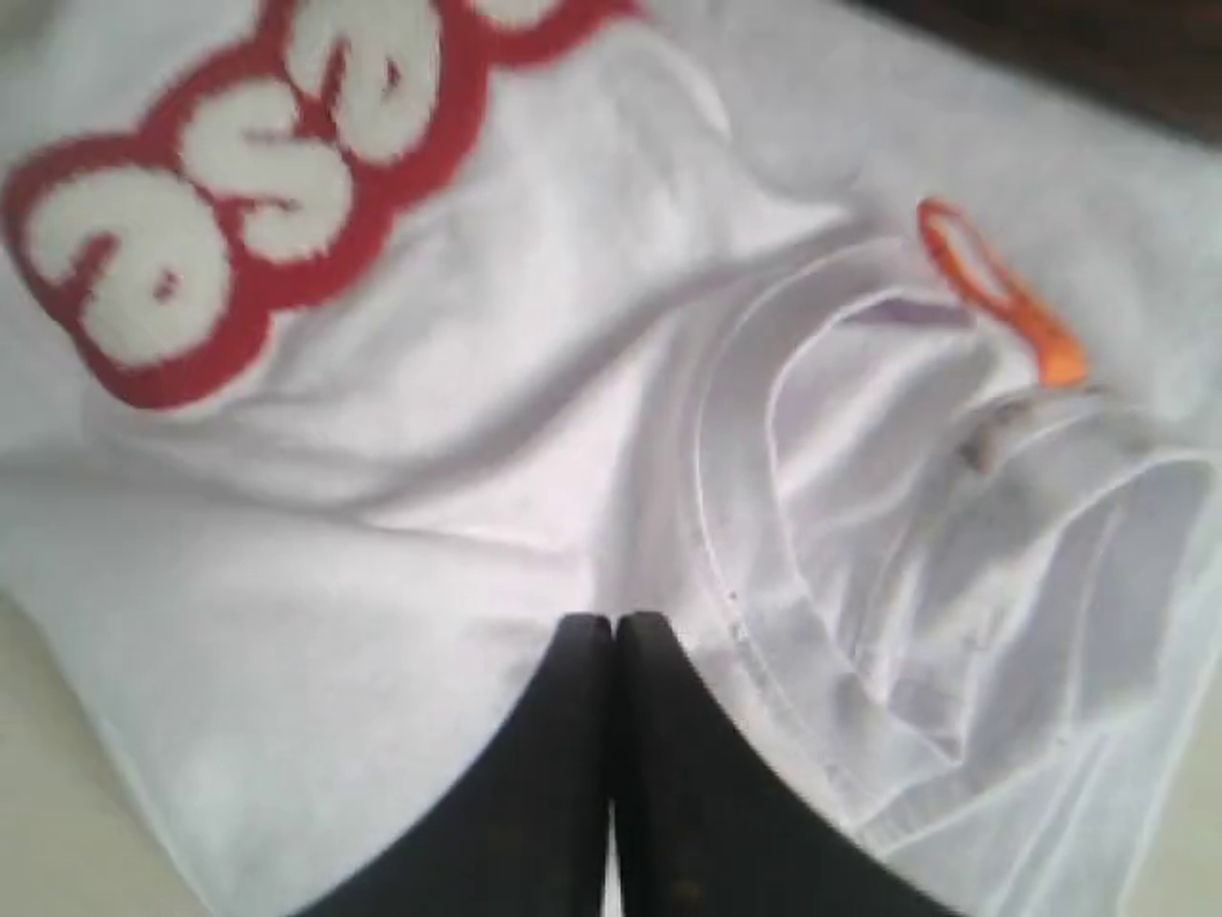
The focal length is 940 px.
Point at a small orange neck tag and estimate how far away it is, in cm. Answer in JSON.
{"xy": [993, 287], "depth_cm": 23.1}
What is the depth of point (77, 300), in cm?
23.5
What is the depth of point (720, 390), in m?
0.236
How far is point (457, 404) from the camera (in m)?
0.240
